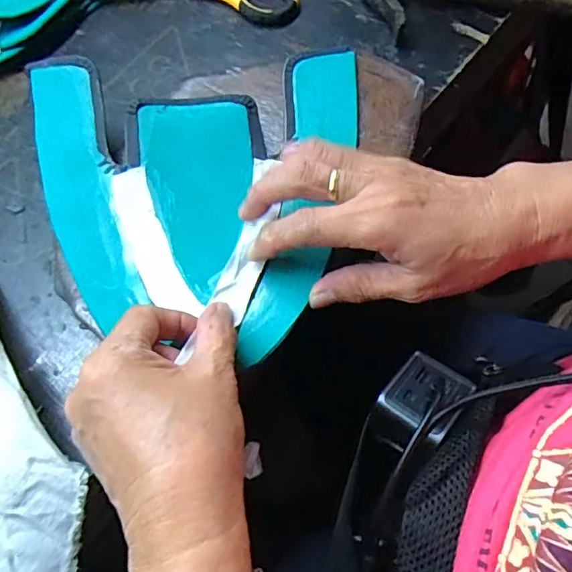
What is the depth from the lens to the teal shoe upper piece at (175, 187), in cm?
32.4
